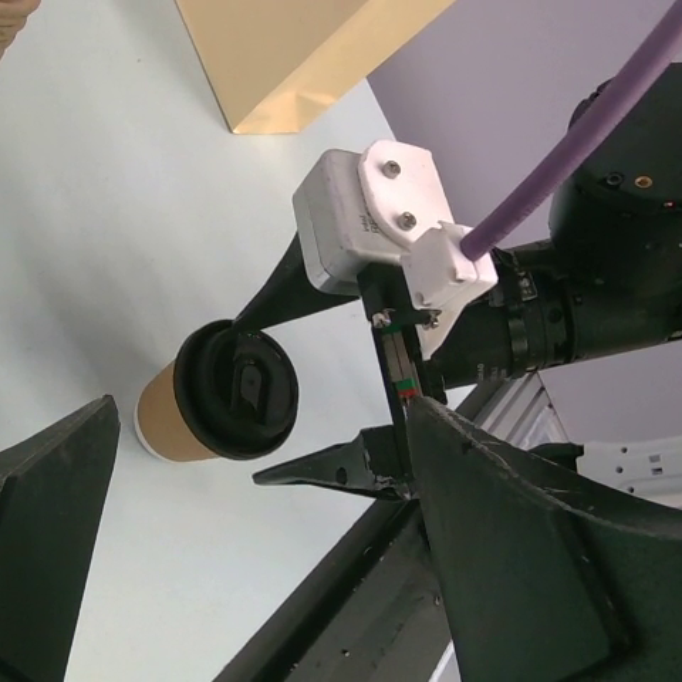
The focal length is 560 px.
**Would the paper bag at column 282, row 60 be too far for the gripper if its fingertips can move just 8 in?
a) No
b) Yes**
b

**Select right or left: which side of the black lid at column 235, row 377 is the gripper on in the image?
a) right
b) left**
a

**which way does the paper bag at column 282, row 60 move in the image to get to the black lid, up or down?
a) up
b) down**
b

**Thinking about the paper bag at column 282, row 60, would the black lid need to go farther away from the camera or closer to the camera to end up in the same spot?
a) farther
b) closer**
a

